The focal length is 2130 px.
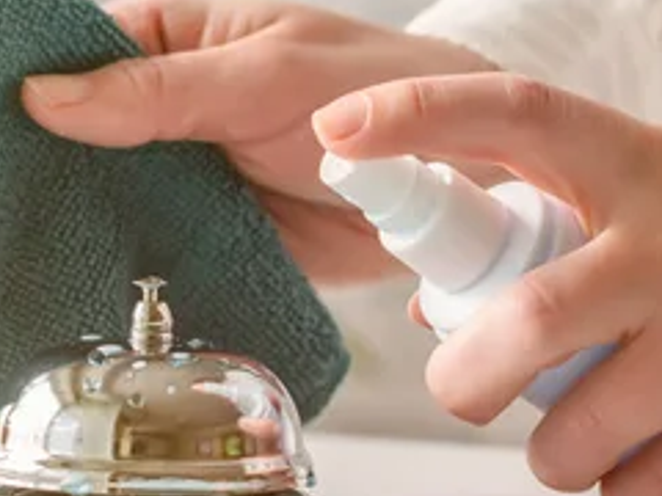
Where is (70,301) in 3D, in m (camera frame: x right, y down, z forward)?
(-0.09, 0.02, 0.75)

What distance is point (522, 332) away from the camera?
2.05 ft

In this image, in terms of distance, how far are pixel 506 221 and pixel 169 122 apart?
6.2 inches

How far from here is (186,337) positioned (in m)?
0.78

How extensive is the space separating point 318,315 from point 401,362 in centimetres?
35

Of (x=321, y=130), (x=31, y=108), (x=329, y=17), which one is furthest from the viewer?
(x=329, y=17)

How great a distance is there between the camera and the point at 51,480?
62 centimetres

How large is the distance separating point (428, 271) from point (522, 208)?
0.04 m

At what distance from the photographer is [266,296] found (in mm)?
787

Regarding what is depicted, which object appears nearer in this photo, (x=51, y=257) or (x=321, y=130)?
(x=321, y=130)

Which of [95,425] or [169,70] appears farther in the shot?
[169,70]

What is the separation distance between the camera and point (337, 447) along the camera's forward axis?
95cm

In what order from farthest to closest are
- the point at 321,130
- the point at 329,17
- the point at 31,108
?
the point at 329,17 → the point at 31,108 → the point at 321,130

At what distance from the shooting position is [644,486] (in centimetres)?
68

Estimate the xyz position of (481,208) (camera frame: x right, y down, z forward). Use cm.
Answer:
(4, -1, 63)

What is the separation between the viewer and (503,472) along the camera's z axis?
88 centimetres

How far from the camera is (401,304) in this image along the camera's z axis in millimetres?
1125

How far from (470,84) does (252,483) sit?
0.13 metres

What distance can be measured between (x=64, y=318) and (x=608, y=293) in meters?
0.21

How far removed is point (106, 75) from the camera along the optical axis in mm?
728

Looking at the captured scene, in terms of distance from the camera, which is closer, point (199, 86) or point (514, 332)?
point (514, 332)

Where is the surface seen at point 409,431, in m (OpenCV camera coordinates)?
(0.05, 0.12, 1.36)

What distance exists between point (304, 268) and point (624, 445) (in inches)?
9.8
